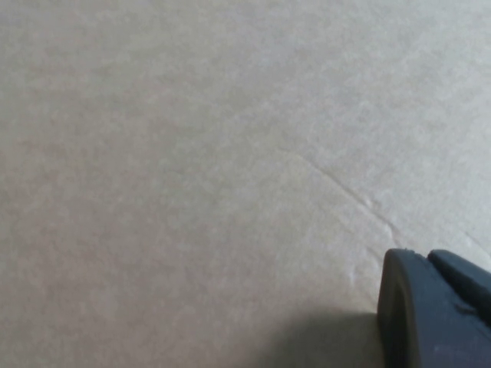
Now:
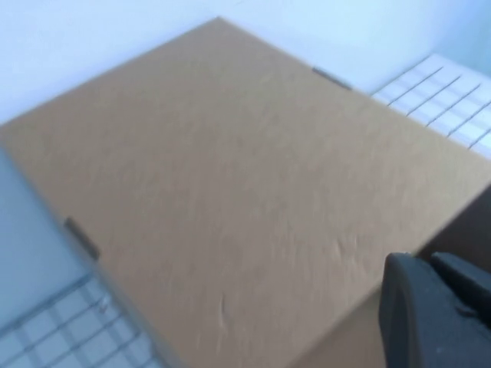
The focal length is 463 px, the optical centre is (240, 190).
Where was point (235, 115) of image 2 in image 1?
out of view
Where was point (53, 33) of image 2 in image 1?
out of view
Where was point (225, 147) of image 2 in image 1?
[216, 29]
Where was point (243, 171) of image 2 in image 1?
[260, 80]
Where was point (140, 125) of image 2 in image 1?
out of view
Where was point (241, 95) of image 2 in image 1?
out of view
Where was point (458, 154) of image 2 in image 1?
out of view
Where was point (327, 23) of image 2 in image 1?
out of view
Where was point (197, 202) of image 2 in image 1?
[160, 139]
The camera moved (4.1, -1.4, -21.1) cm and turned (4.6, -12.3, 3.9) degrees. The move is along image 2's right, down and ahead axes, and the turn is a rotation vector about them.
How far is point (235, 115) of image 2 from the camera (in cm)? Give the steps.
In image 1: out of view, so can't triangulate
Depth by eye ≈ 43.3 cm
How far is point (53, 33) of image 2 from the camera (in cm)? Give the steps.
In image 1: out of view, so can't triangulate
Depth by eye ≈ 44.4 cm
